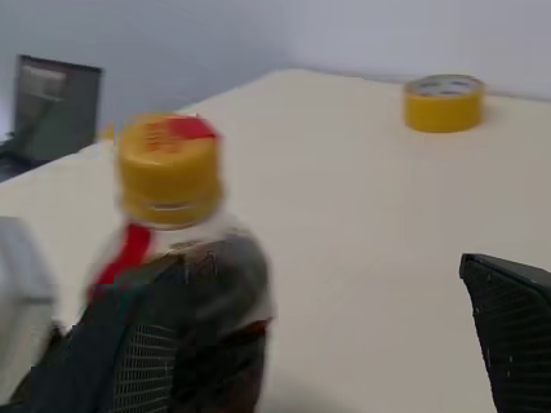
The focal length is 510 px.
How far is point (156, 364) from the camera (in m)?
0.08
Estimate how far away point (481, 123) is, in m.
0.59
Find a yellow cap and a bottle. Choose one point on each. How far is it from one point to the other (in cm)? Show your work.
Yellow cap: pixel (168, 151), depth ≈ 13.5 cm
Bottle: pixel (170, 201), depth ≈ 13.7 cm
Gap in the image plane ≈ 1.3 cm
Depth gap = 13.7 - 13.5 = 0.2 cm
Distance = sqrt(gap in the image plane^2 + depth gap^2) = sqrt(1.3^2 + 0.2^2) = 1.3 cm
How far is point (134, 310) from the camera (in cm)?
7.5
